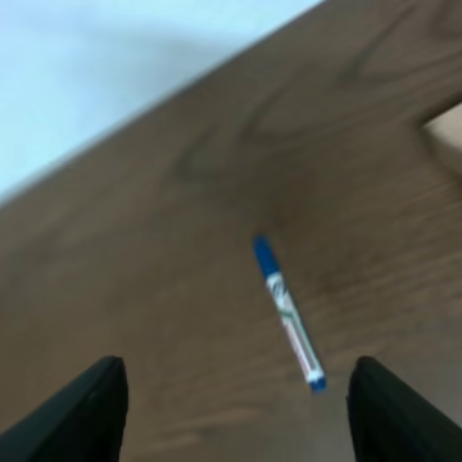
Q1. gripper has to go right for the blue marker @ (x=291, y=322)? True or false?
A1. true

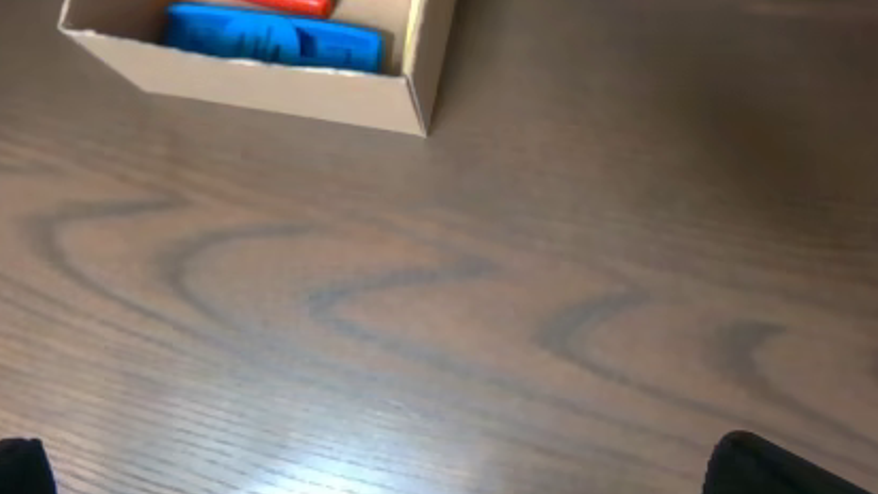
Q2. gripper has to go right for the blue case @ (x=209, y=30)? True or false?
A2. false

